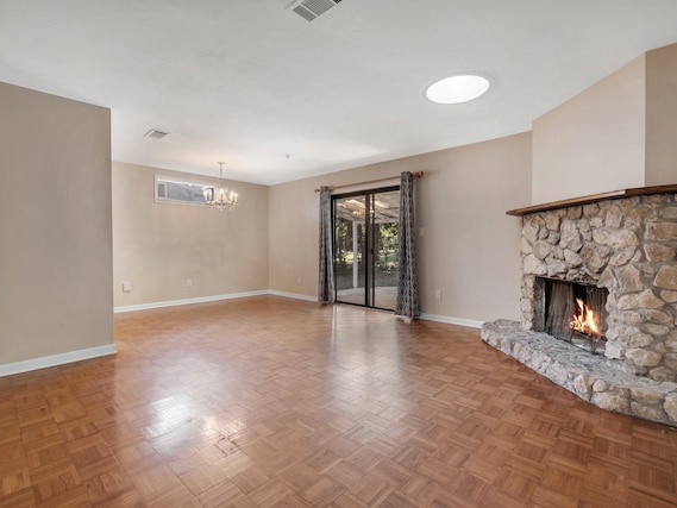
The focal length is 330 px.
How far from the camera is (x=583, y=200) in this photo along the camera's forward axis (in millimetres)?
2506

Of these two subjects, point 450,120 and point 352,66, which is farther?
point 450,120

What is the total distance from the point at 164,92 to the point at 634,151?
150 inches

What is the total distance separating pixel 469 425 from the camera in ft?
6.38

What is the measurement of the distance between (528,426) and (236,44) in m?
3.09

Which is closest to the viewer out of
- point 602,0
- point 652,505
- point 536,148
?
point 652,505

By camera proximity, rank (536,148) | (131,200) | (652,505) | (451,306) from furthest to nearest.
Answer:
(131,200)
(451,306)
(536,148)
(652,505)

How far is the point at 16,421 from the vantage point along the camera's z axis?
83.3 inches

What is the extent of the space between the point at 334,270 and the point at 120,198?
372cm

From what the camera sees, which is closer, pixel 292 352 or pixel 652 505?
pixel 652 505

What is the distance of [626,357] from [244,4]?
337 cm

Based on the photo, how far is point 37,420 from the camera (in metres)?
2.12

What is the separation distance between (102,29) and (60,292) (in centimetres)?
230

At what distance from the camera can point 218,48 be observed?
7.47ft

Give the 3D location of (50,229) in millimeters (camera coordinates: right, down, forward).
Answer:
(-2592, -225, 3056)

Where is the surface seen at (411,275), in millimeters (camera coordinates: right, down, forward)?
(1059, 311, 4657)

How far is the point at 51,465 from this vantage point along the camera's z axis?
1.68 metres

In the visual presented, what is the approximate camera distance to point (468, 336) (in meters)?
3.86

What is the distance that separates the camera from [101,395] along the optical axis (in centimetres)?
245

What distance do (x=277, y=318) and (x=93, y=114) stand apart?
3.20 metres

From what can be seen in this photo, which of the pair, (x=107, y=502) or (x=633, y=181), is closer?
(x=107, y=502)

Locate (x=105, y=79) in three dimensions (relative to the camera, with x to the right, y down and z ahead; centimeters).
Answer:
(-188, -142, 272)

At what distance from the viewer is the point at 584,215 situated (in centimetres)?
264
